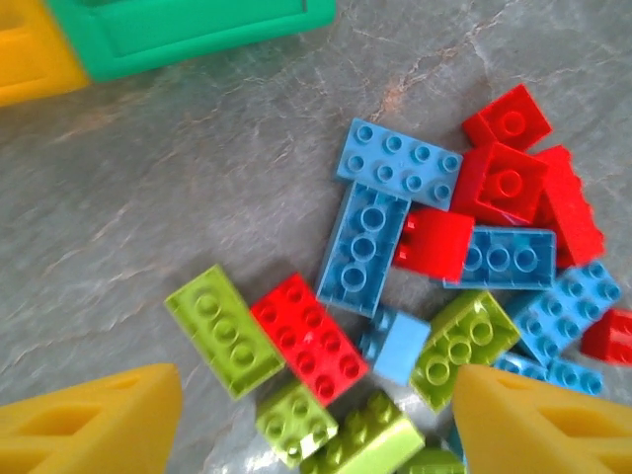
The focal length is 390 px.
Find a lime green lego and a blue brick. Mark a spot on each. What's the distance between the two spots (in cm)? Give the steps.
Lime green lego: pixel (209, 310), depth ≈ 20.3 cm
Blue brick: pixel (382, 158), depth ≈ 20.4 cm
Offset in the image plane ≈ 12.1 cm
Depth offset = 20.4 - 20.3 = 0.1 cm
Straight-line distance = √(offset in the image plane² + depth offset²) = √(12.1² + 0.1²) = 12.1 cm
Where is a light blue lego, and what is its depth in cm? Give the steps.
Pixel: (391, 345)
Edge pixels: (378, 374), (405, 313)
Apparent size = √((405 - 378)² + (374 - 313)²) = 67 px
Physical size ≈ 3.2 cm
Distance from the camera = focal length × physical size / apparent size = 390 × 3.2 / 67 = 18.6 cm
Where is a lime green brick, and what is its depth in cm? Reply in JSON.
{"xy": [376, 439], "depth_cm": 19.0}
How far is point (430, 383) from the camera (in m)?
0.207
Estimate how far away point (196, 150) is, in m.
0.211
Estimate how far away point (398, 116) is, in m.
0.225
